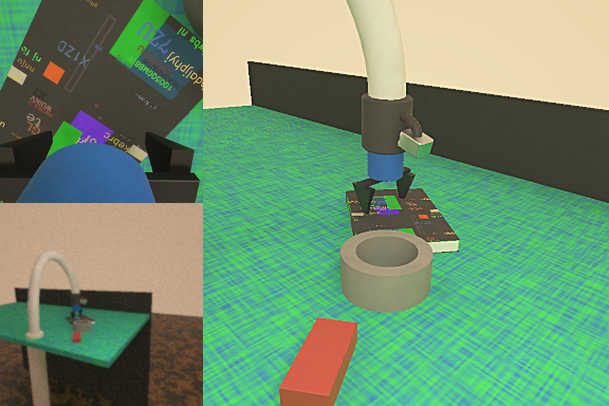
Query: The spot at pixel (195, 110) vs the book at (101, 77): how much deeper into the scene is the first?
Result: Depth difference is 0.8 in.
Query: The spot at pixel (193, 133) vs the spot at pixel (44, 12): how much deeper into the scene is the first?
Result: Depth difference is 1.5 in.
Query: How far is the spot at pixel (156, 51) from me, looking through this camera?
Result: Approximately 4.4 in.
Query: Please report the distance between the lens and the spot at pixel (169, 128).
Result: Roughly 5.1 in from the viewpoint.
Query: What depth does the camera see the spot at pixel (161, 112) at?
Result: Approximately 4.9 in.
